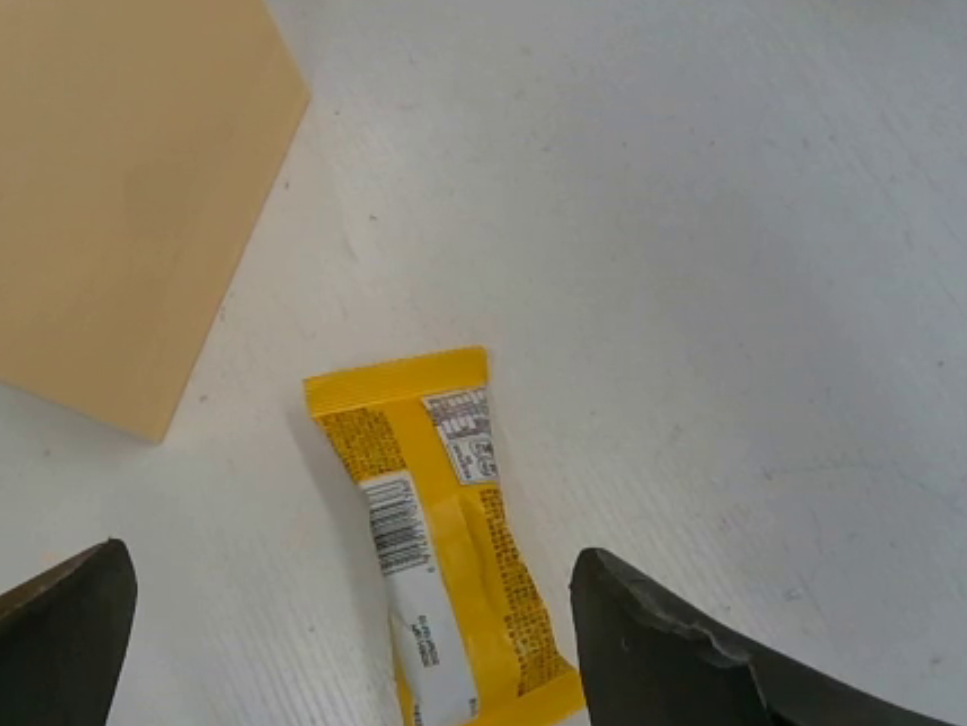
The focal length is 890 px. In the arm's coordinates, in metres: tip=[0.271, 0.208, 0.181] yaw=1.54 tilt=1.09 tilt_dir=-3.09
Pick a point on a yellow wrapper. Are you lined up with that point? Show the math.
Yellow wrapper: pixel (485, 682)
Going straight down, the gripper lands at: (430, 605)
Error right in the image ≈ 0.017 m
Error up in the image ≈ -0.023 m
Image right, in the arm's axes = (cos(yaw), sin(yaw)) = (cos(1.54), sin(1.54)) = (0.031, 1.000)
Image up, in the arm's axes = (-sin(yaw), cos(yaw)) = (-1.000, 0.031)
Move = error right × image right + error up × image up = 0.017 × (0.031, 1.000) + (-0.023) × (-1.000, 0.031) = (0.024, 0.016) m
New position = tip + move = (0.271, 0.208) + (0.024, 0.016) = (0.295, 0.224) m
Distance to move = √(0.024² + 0.016²) = 0.029 m
Lined up (within 0.02 m)? 0.029 ≥ 0.02, so no
